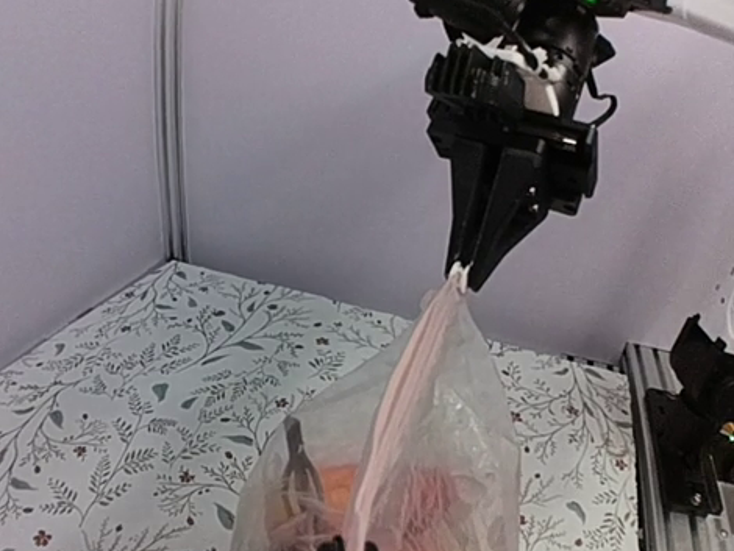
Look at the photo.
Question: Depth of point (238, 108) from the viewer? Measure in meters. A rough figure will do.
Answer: 0.74 m

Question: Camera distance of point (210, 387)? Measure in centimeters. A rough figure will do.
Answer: 55 cm

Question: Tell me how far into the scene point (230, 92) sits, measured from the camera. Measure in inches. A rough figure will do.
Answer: 29 in

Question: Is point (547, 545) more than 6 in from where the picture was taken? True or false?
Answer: True

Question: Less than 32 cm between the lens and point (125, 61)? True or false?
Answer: False

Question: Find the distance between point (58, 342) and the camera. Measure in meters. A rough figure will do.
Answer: 0.59 m

